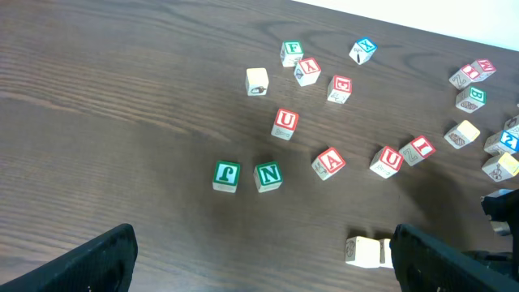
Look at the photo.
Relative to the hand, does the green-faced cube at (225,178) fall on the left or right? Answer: Left!
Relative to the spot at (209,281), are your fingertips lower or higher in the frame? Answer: Higher.
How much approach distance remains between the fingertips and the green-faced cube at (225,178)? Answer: About 0.206 metres.
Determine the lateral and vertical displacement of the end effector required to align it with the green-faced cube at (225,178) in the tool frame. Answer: Left 0.044 metres, down 0.107 metres.
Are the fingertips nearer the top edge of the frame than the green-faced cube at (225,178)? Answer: No.
